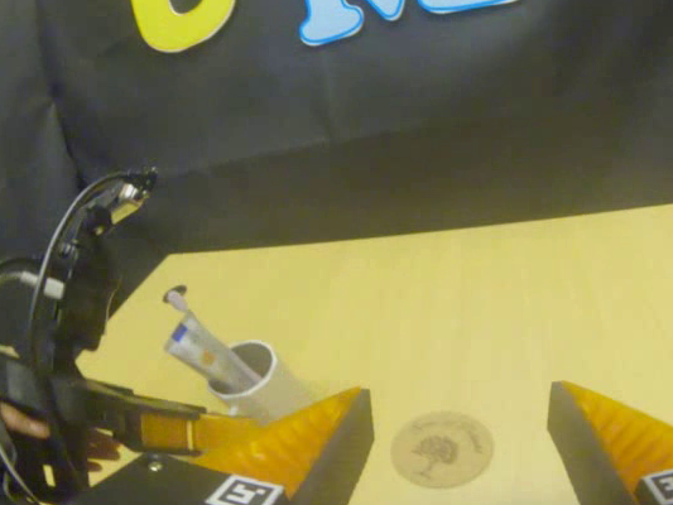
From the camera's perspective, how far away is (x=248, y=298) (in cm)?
65.1

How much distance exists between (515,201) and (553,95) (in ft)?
0.676

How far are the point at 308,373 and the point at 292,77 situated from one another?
524 millimetres

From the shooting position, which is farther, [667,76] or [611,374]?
[667,76]

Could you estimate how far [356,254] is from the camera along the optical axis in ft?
2.203

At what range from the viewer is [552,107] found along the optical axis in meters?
0.484

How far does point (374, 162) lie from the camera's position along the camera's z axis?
0.661 m

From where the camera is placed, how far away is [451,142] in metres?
0.582

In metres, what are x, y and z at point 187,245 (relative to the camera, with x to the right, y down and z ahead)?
(-0.372, -0.012, 0.957)

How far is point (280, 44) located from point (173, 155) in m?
0.367

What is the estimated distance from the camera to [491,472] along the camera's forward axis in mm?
275

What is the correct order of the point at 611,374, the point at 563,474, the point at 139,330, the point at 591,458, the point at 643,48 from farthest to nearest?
1. the point at 139,330
2. the point at 643,48
3. the point at 611,374
4. the point at 563,474
5. the point at 591,458

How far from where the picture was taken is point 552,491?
235mm

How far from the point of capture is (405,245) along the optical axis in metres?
0.650

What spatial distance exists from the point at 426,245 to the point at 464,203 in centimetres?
10.4

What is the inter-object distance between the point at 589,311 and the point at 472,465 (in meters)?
0.240

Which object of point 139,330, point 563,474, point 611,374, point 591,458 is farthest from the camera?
point 139,330

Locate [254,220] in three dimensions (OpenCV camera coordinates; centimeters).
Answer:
(-17.4, -7.2, 83.6)

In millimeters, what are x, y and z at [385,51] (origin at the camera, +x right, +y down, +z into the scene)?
(57, -343, 542)

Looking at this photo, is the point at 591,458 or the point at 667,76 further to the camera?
the point at 667,76

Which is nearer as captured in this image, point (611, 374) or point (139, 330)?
point (611, 374)

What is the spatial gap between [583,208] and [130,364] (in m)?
0.786

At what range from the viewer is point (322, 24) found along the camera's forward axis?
1.844ft
